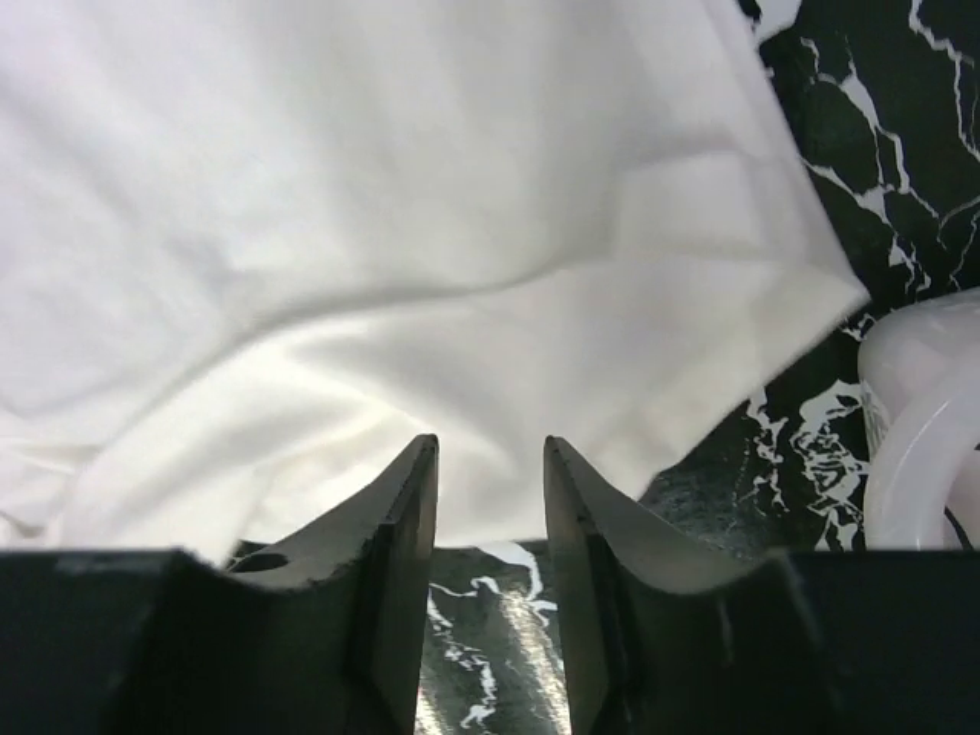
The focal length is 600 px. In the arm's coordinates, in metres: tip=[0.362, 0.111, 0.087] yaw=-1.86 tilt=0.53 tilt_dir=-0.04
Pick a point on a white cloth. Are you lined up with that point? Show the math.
White cloth: pixel (314, 233)
Spot straight below the gripper: (521, 351)
Offset right in the picture ≈ -0.073 m
Offset up in the picture ≈ 0.043 m
Picture right, in the arm's axes = (cos(yaw), sin(yaw)) = (cos(-1.86), sin(-1.86)) = (-0.285, -0.958)
Picture up, in the arm's axes = (-sin(yaw), cos(yaw)) = (0.958, -0.285)
Move = offset right · picture right + offset up · picture up = -0.073 · (-0.285, -0.958) + 0.043 · (0.958, -0.285) = (0.062, 0.058) m
Goal = tip + move = (0.362, 0.111) + (0.062, 0.058) = (0.424, 0.169) m
Length of the move = √(0.062² + 0.058²) = 0.085 m
Lined up (within 0.02 m)? 0.085 ≥ 0.02, so no
